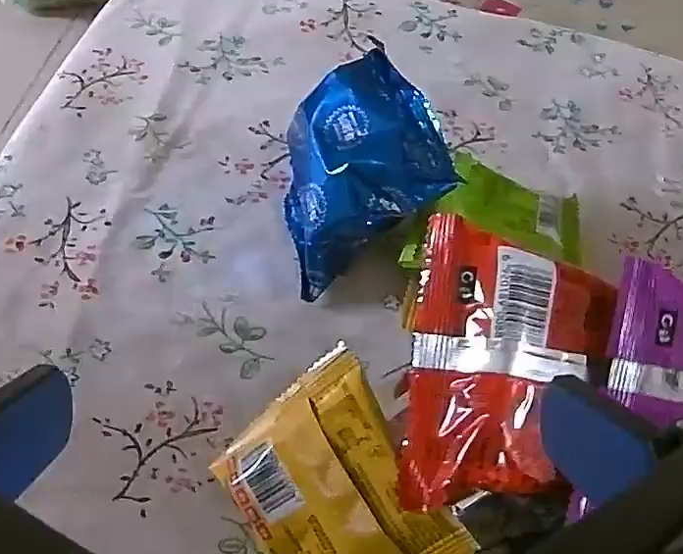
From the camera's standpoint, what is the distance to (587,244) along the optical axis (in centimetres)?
34.2

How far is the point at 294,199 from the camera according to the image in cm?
30.6

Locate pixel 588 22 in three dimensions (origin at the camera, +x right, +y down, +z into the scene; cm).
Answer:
(16.1, -16.1, 43.2)

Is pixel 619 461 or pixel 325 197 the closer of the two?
pixel 619 461

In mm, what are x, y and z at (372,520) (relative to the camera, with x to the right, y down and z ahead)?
(10, 78, 226)

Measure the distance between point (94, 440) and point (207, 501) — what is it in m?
0.049

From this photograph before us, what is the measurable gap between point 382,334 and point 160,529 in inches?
4.69

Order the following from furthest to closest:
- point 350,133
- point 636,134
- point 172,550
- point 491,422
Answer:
point 636,134, point 350,133, point 172,550, point 491,422

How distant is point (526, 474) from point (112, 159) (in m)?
0.239

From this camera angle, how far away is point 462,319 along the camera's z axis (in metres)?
0.222

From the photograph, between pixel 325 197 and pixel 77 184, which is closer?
pixel 325 197

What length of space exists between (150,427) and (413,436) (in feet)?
0.343

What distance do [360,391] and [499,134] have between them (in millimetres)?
193

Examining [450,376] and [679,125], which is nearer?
[450,376]

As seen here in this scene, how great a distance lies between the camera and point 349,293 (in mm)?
312

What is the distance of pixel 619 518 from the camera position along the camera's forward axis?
7.4 cm

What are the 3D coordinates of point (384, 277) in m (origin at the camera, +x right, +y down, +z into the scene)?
(0.018, 0.000, 0.318)

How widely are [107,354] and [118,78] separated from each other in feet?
0.543

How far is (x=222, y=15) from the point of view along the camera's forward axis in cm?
40.8

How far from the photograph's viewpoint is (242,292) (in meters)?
0.307

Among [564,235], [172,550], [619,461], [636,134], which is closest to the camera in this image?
[619,461]

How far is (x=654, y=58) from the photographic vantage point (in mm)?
427

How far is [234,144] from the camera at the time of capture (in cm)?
35.3
